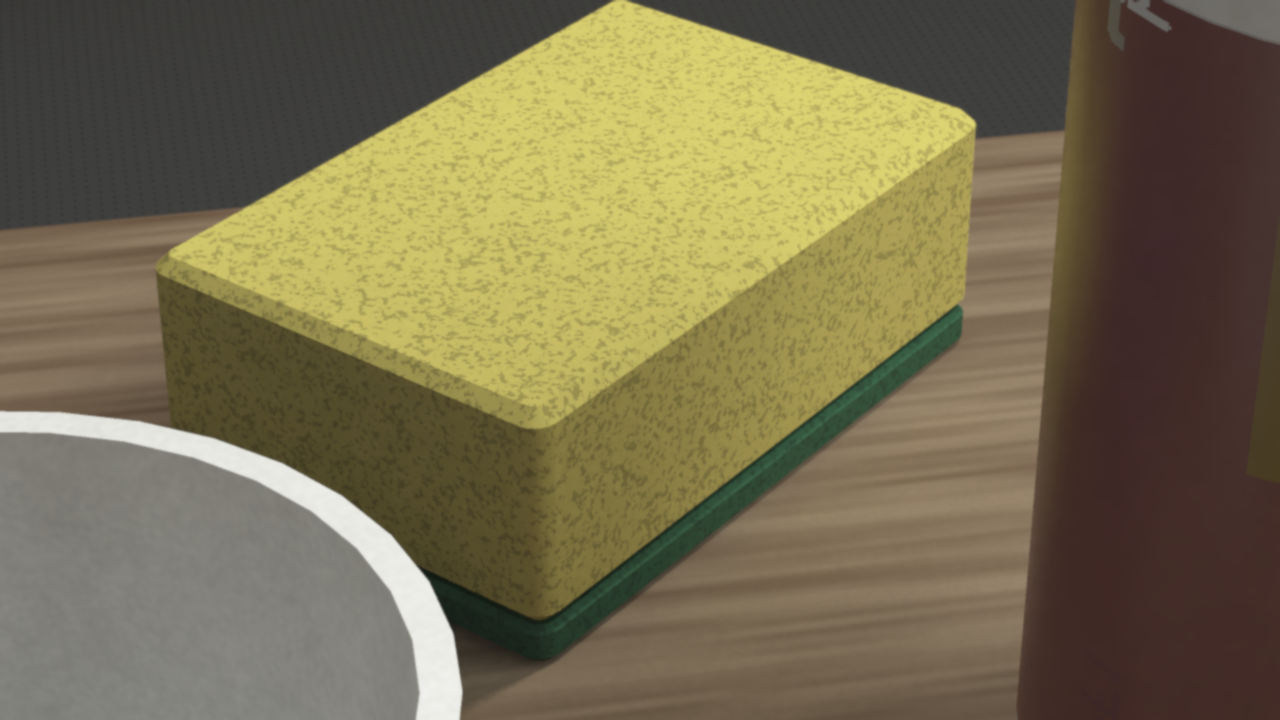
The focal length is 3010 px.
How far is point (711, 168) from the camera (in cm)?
43.5
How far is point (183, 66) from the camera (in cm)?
210.4
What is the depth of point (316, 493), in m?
0.24
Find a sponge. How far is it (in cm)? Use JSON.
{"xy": [580, 307], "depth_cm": 40.1}
